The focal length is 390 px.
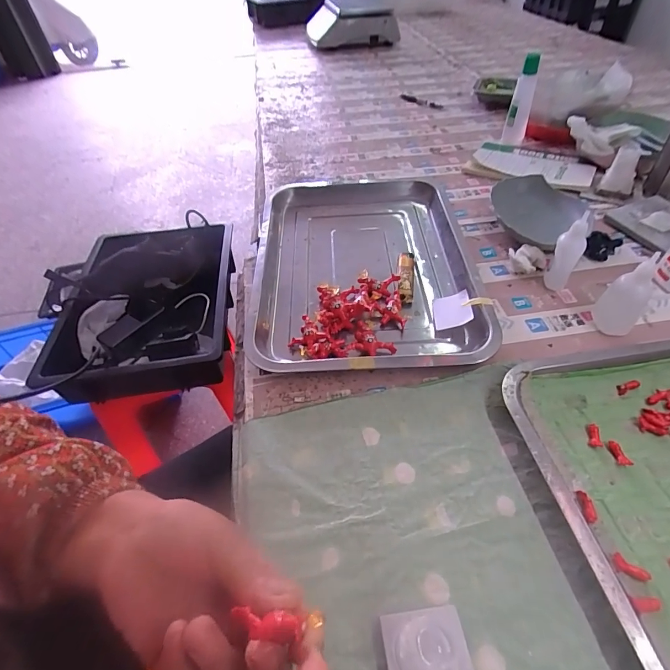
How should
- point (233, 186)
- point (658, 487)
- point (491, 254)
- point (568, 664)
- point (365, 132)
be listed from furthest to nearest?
1. point (233, 186)
2. point (365, 132)
3. point (491, 254)
4. point (658, 487)
5. point (568, 664)

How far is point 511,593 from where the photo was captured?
0.266 metres

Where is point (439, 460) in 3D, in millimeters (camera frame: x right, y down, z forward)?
(88, 106, 332)

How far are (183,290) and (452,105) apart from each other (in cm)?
76.4

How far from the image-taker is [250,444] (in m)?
0.349

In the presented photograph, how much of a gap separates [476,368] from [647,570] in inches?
7.41

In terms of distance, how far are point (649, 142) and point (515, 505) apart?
66.2 centimetres

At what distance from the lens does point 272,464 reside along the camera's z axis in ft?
1.100

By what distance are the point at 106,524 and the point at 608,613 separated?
1.091 ft

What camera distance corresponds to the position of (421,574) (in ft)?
0.908

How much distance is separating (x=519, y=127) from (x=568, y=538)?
2.315 ft

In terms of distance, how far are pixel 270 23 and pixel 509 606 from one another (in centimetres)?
221.1

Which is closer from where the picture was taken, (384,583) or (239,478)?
(384,583)

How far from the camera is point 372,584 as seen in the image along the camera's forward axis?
0.274m

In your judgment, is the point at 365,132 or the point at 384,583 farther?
the point at 365,132

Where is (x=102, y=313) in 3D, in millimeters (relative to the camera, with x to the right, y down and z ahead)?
(-473, -43, 799)

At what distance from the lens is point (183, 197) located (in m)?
2.422

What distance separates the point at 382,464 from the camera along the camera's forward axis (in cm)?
33.1

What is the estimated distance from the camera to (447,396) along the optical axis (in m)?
0.375

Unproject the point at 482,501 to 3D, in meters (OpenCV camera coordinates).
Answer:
(0.115, 0.130, 0.308)

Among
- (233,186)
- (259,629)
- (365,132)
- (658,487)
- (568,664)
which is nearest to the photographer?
(259,629)

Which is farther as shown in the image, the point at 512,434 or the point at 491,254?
the point at 491,254

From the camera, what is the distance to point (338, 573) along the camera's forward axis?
0.279m
